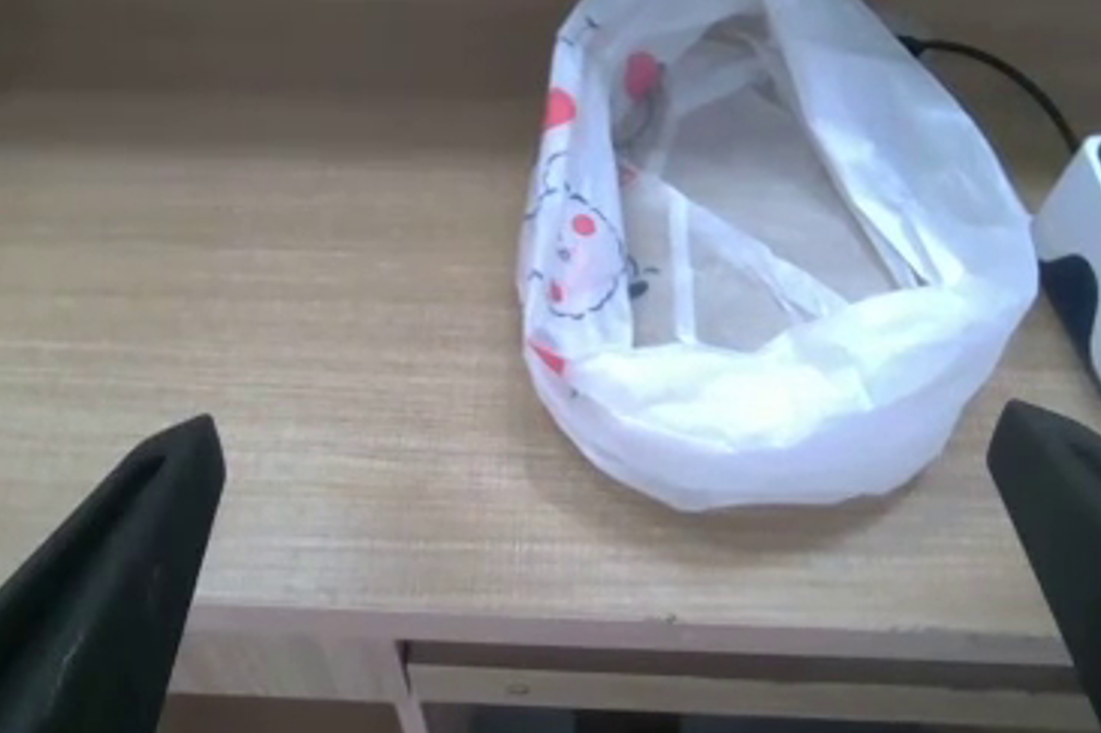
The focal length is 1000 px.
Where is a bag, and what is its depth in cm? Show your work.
Position in the image: (782, 272)
Edge pixels: (556, 51), (937, 451)
Apparent size = sqrt((937 - 556)^2 + (451 - 51)^2) = 552 px
Physical size ≈ 25.3 cm
Distance = focal length * physical size / apparent size = 1000 * 25.3 / 552 = 45.8 cm
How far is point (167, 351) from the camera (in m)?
0.458
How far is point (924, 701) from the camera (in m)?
0.495
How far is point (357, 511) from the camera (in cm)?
41.4
